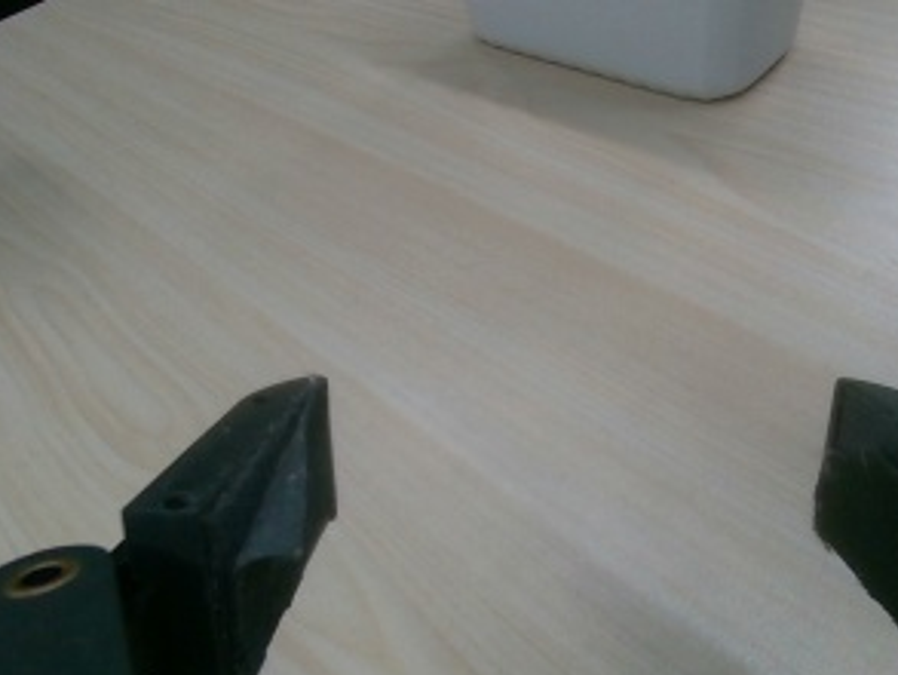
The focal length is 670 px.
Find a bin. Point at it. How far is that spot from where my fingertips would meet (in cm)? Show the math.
Where the fingertips would meet: pixel (566, 406), depth ~ 11.2 cm
Bin: pixel (639, 41), depth ~ 25.6 cm
Forward = object depth - fingertip depth = 25.6 - 11.2 = 14.4 cm
Right of the fingertips ~ 4.0 cm
Down from the fingertips ~ -13.2 cm
Straight-line distance = sqrt(forward**2 + right**2 + down**2) = sqrt(14.4**2 + 4.0**2 + (-13.2)**2) = 19.9 cm
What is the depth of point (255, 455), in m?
0.074
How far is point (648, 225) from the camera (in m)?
0.225
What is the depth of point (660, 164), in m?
0.244
